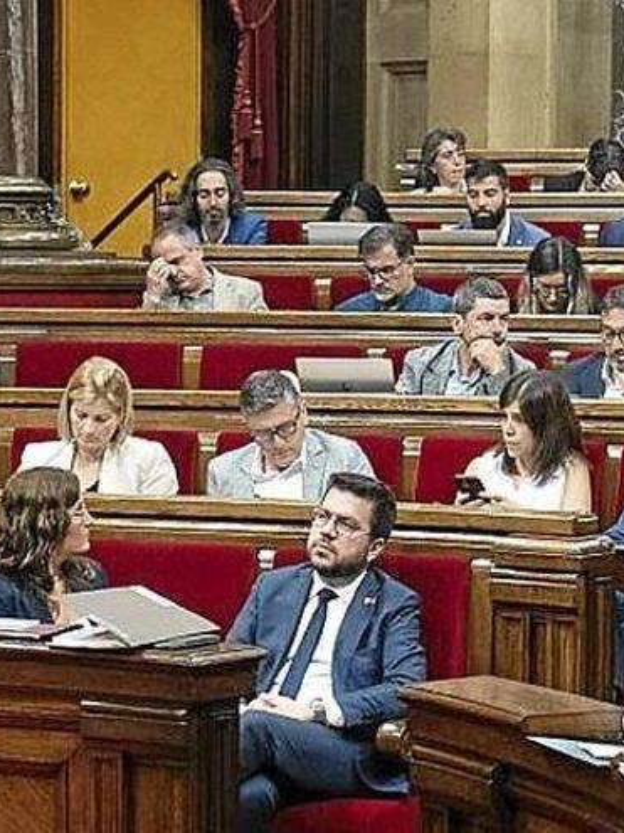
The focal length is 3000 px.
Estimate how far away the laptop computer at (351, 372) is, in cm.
850.8
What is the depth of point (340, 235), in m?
11.875
